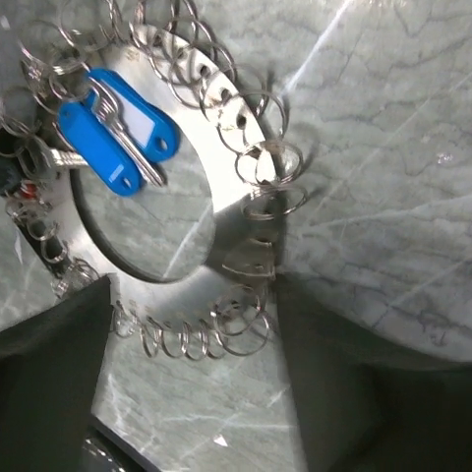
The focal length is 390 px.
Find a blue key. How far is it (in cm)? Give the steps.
Pixel: (84, 132)
Edge pixels: (61, 105), (136, 191)
Apparent span = √((136 - 61)² + (191 - 105)²) = 114 px
Physical span ≈ 5.2 cm
Depth = focal length · physical span / apparent span = 390 · 5.2 / 114 = 17.8 cm
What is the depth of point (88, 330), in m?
0.12
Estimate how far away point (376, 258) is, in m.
0.13
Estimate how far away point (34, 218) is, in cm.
22.7
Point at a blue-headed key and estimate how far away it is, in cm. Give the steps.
Pixel: (151, 128)
Edge pixels: (110, 70), (171, 156)
Apparent span = √((171 - 110)² + (156 - 70)²) = 105 px
Physical span ≈ 4.4 cm
Depth = focal length · physical span / apparent span = 390 · 4.4 / 105 = 16.3 cm
